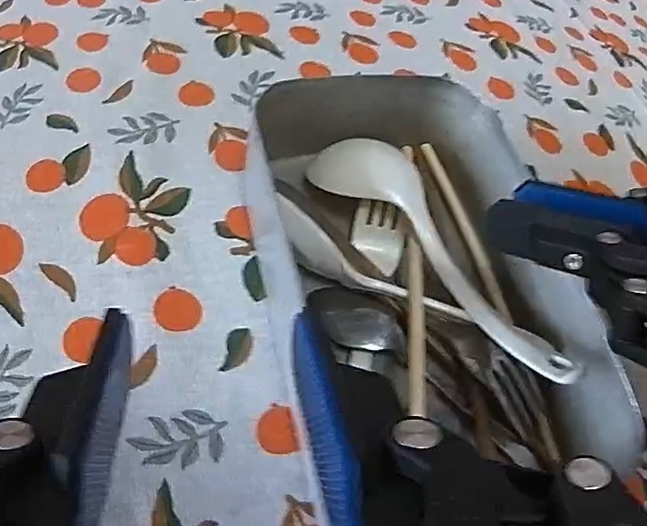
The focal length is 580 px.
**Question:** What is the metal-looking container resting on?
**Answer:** It is resting on a white cloth printed with oranges and leaves.

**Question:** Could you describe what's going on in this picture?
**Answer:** A grey container full of mixed utensils, including spoons, forks and thin wooden sticks, sits on a fabric with a fruit pattern. Black and blue gripper parts reach in from the bottom and right edges of the view.

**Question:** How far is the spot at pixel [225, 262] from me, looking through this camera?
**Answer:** ~26.1 centimetres

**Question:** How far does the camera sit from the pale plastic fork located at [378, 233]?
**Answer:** ~27.2 centimetres

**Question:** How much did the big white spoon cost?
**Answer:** I can't tell its price from a photo.

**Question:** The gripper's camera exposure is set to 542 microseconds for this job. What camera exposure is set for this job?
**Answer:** The camera exposure is set to 542 microseconds.

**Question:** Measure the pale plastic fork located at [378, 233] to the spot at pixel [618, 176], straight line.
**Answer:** ~20.0 centimetres

